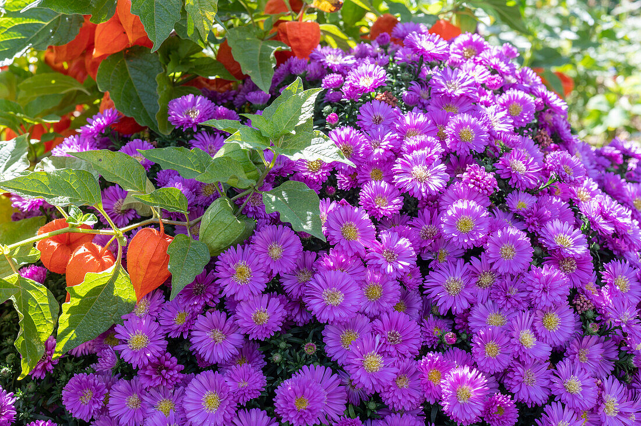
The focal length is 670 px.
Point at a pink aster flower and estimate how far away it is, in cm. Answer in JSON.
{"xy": [464, 394], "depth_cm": 43.5}
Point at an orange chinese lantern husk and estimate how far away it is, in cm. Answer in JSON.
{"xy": [148, 261], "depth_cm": 46.4}
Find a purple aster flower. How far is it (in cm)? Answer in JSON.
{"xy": [333, 296], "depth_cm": 45.0}
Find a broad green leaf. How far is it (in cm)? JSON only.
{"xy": [32, 319], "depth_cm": 45.9}
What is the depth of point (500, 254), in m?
0.48
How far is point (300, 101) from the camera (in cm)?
46.5
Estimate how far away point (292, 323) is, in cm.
47.3
